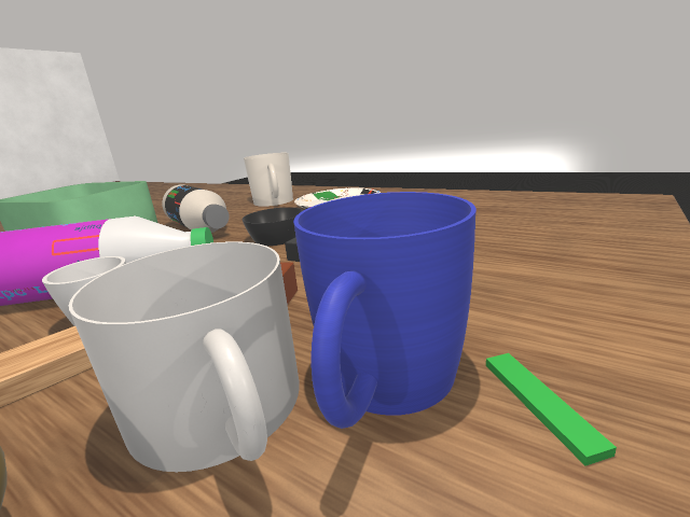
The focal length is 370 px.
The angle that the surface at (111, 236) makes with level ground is 45 degrees.
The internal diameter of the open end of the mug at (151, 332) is 3 inches.
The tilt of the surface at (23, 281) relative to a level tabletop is 83 degrees.
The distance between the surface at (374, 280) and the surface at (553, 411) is 4 inches.
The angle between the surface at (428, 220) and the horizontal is 89 degrees.
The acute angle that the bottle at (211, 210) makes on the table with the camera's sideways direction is 51 degrees.
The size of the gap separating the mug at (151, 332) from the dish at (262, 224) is 8 inches.
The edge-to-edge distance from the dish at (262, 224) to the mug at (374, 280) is 8 inches.
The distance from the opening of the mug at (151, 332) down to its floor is 3 inches.
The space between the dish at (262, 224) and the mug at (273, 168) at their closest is 5 inches.
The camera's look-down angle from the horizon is 21 degrees.
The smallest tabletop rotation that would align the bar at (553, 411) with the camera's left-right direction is 76 degrees.
